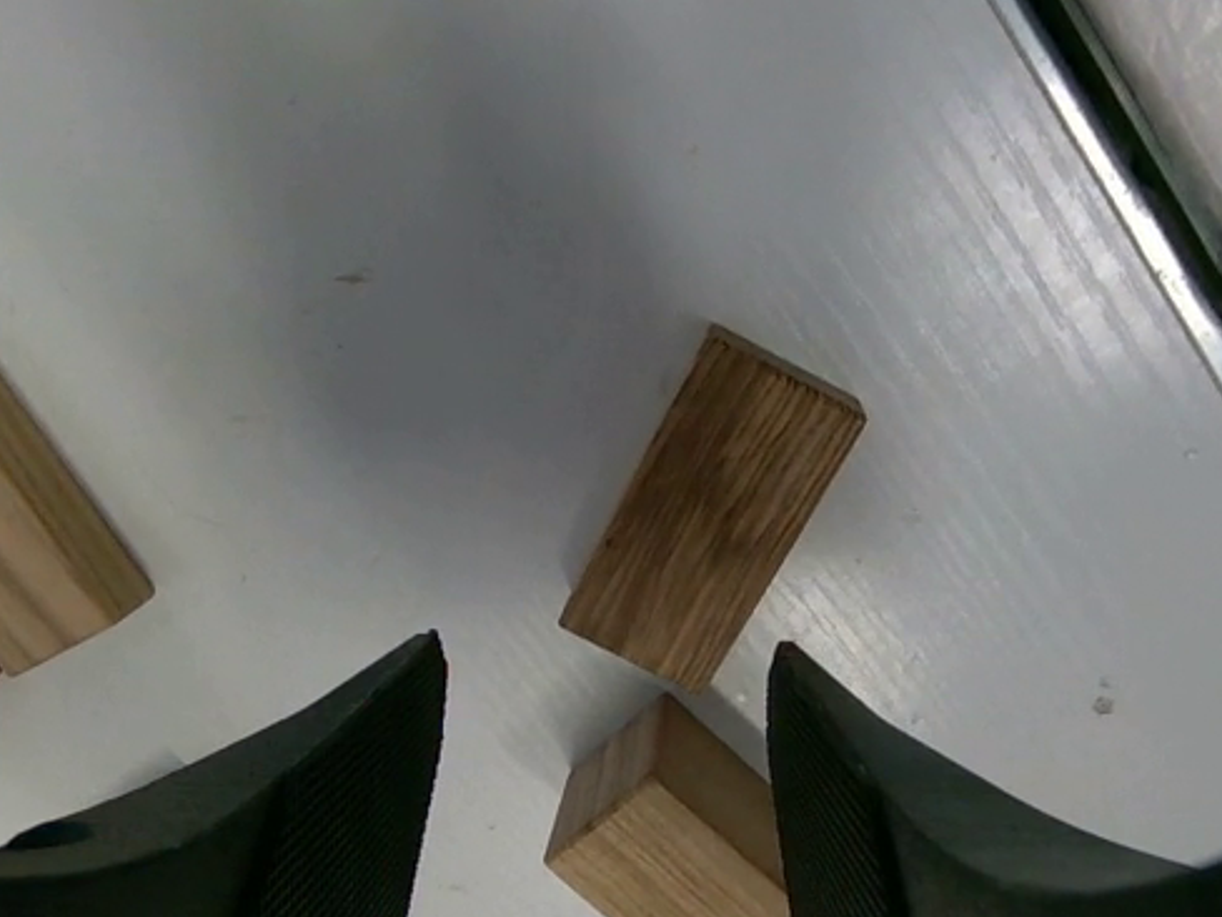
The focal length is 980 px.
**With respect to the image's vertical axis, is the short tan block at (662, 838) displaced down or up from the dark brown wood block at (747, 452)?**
down

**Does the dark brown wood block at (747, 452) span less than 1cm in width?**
no

